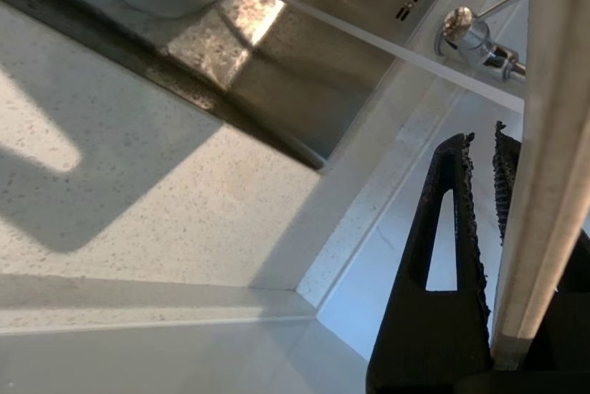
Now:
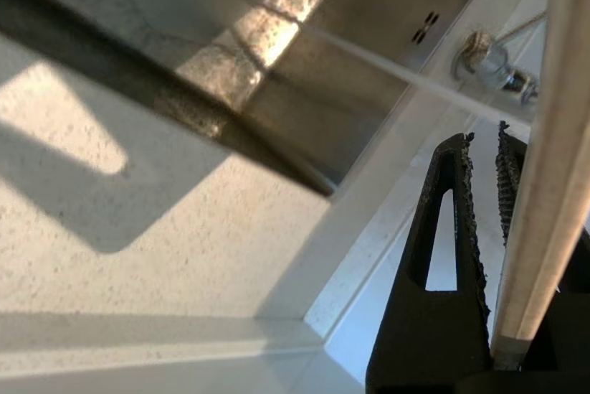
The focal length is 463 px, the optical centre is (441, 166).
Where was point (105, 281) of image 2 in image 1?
[108, 247]
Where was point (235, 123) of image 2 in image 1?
[223, 99]
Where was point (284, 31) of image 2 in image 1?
[270, 9]
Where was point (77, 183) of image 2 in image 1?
[81, 150]
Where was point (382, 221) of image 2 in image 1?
[370, 194]
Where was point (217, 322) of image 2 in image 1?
[214, 290]
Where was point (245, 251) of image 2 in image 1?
[240, 221]
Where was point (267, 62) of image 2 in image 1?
[253, 39]
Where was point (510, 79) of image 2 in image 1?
[491, 54]
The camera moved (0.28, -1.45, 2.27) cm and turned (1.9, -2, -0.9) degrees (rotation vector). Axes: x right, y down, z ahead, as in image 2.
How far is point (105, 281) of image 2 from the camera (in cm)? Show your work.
Same point in image 1: (108, 247)
Lens distortion: small
Corrected for the turn = (108, 247) rotated by (-1.9, 2, 0.9) degrees = (129, 256)
Parallax in y = 256 - 281 = -25 px
Pixels from centre = 256 - 166 = 90 px
Depth = (focal length · move down - pixels from centre · move ahead) / parallax = (463 · (-1.45) - 90 · 2.27) / (-25) = (-671.35 - 204.3) / (-25) = -875.65 / (-25) = 35.0 cm
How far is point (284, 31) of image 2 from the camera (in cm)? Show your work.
Same point in image 1: (270, 9)
Lens distortion: small
Corrected for the turn = (270, 9) rotated by (-1.9, 2, 0.9) degrees = (292, 25)
Parallax in x = 292 - 284 = 8 px, too small to triangulate
Estimated depth ≈ 63.5 cm
